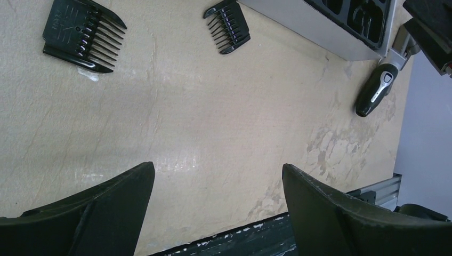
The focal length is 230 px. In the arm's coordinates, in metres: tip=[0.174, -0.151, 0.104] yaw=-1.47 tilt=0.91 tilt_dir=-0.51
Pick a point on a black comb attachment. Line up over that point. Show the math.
Black comb attachment: at (228, 26)
Where the gripper would land: (161, 143)
Gap right in the picture ≈ 0.071 m
Gap up in the picture ≈ 0.120 m
Picture right, in the arm's axes = (cos(yaw), sin(yaw)) = (cos(-1.47), sin(-1.47)) = (0.101, -0.995)
Picture up, in the arm's axes = (-sin(yaw), cos(yaw)) = (0.995, 0.101)
Move = gap right × picture right + gap up × picture up = 0.071 × (0.101, -0.995) + 0.120 × (0.995, 0.101) = (0.127, -0.059) m
New position = tip + move = (0.174, -0.151) + (0.127, -0.059) = (0.301, -0.210) m
Distance to move = √(0.127² + (-0.059)²) = 0.140 m
Lined up before moving (within 0.02 m)? 0.140 ≥ 0.02, so no
